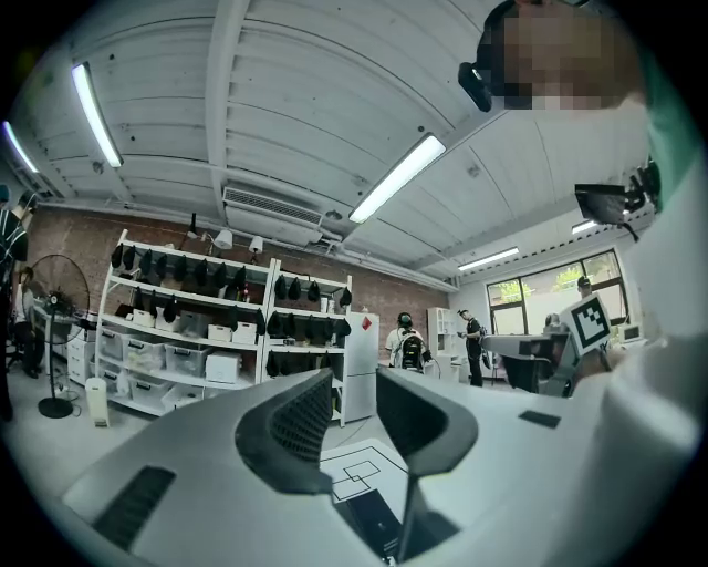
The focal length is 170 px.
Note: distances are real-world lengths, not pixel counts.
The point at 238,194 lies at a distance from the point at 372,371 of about 3.03 meters.
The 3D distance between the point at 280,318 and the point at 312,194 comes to 1.61 meters.
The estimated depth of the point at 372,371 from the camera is 2.32 meters.
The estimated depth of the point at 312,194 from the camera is 2.00 meters.
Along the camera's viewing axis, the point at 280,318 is 1.82 meters out.
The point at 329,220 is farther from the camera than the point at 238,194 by 0.96 meters.
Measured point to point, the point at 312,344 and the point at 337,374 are 0.57 meters apart.
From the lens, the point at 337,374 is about 2.25 meters away.
